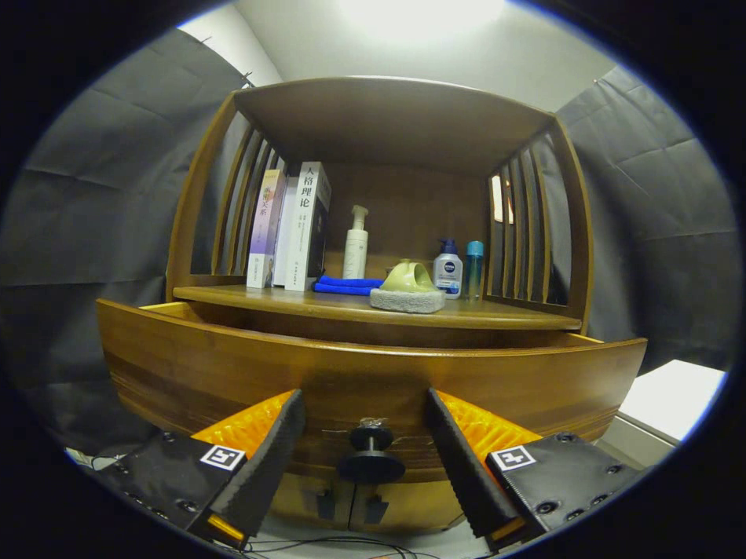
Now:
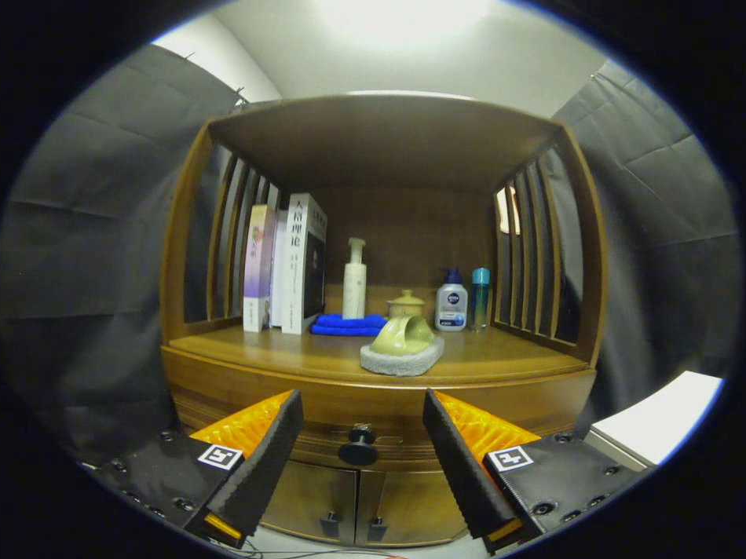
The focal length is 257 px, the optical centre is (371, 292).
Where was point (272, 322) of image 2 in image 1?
[275, 280]
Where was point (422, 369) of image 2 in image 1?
[430, 307]
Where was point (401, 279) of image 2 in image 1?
[399, 250]
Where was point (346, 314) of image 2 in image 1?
[347, 276]
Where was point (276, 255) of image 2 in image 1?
[283, 217]
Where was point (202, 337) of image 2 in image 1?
[207, 289]
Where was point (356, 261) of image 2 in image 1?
[358, 227]
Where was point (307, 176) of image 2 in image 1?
[313, 151]
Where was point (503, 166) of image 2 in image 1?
[499, 152]
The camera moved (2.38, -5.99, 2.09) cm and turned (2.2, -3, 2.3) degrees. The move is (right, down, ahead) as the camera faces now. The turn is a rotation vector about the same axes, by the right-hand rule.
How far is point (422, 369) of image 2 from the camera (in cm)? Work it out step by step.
In image 1: (430, 307)
Lens distortion: too large to triangulate
Depth ≈ 24.4 cm
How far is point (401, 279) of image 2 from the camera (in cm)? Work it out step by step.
In image 1: (399, 250)
Lens distortion: too large to triangulate
Depth ≈ 58.2 cm
